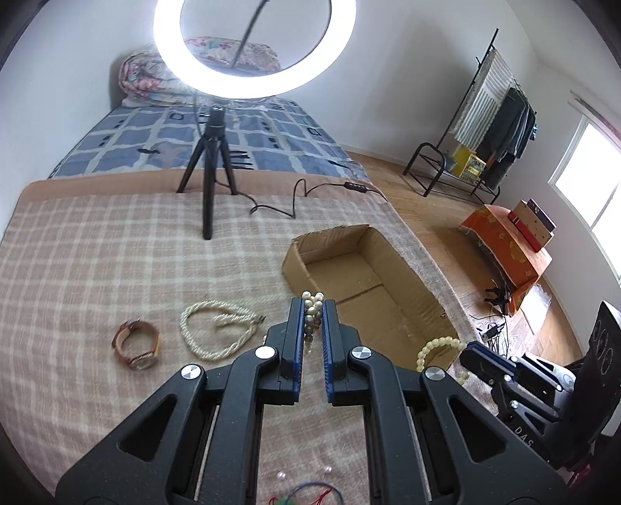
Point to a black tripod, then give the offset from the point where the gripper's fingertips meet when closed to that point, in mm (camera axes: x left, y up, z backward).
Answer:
[212,163], offset (149, 157, -194)

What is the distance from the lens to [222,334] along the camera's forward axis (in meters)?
0.261

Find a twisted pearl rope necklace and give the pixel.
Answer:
[217, 330]

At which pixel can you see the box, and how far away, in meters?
(295, 260), 0.307 meters

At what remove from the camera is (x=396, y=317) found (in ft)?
1.188

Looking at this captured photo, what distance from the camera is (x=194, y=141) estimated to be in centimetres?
59.5

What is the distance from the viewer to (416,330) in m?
0.348

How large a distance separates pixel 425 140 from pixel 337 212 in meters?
2.057

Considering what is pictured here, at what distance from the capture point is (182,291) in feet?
0.910

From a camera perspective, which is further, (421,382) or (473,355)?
(473,355)

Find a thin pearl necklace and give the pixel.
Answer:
(313,301)

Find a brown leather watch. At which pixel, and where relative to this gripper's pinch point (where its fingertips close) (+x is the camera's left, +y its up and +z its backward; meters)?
(136,344), offset (0.203, -0.081, -0.075)

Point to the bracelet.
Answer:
[433,345]

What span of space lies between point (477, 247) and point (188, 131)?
1.907 meters

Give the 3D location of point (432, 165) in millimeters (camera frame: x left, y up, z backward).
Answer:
(-990, 645, -1697)

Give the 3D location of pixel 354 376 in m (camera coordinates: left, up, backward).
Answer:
(-0.015, -0.044, -0.071)

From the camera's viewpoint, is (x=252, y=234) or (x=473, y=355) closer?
(x=473, y=355)

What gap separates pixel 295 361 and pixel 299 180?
53.3 centimetres

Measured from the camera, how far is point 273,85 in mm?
271

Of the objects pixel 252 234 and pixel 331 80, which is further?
pixel 331 80

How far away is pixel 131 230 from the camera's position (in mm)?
307

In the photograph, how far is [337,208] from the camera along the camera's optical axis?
53.5cm

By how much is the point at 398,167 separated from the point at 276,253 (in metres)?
2.037
